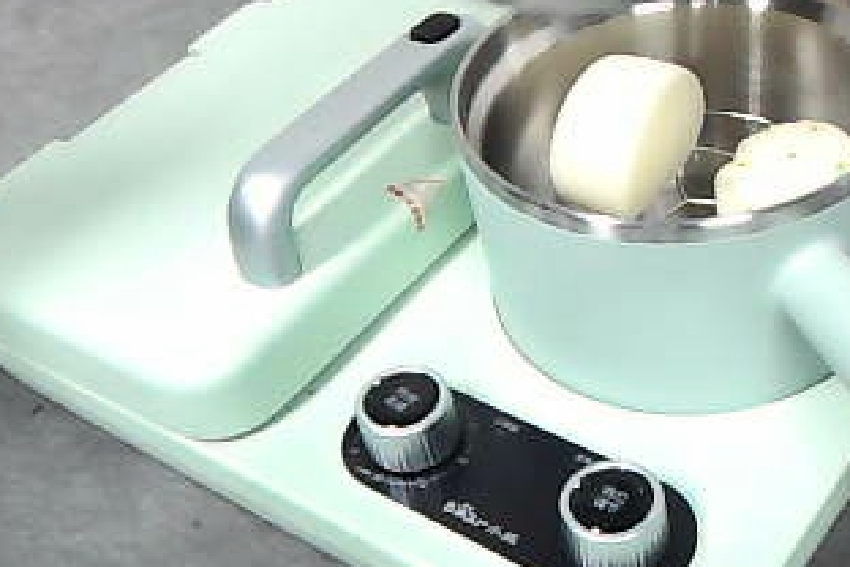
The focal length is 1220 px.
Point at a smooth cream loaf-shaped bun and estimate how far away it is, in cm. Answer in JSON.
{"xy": [627, 124], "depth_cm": 42.5}
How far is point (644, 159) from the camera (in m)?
0.426
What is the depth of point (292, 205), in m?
0.432
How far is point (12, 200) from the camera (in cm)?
49.4
